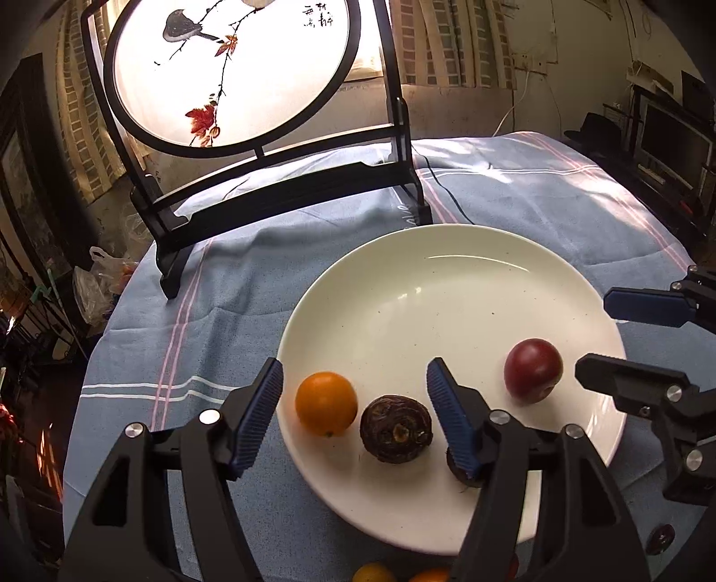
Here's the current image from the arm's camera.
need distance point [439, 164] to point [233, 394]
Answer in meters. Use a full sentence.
Point [233, 394] lies at a distance from point [439, 164] of about 0.452 meters.

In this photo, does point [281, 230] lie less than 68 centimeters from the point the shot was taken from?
yes

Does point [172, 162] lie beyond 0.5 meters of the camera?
yes

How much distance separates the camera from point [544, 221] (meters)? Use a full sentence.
Along the camera's viewing axis, point [544, 221] is 0.279 meters out.

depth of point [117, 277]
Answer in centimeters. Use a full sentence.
The range from the camera to point [117, 277] is 76.8 centimeters.

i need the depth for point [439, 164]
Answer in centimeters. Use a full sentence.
Measured from the camera, point [439, 164] is 41.2 centimeters away.

